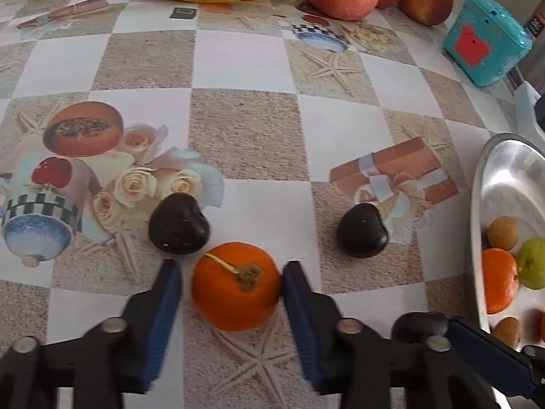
Judging by the image, how wide do you think the stemmed orange at pixel (238, 287) is?
=> 3.4cm
Report the depth value at the stemmed orange at pixel (238, 287).
=> 10.8cm
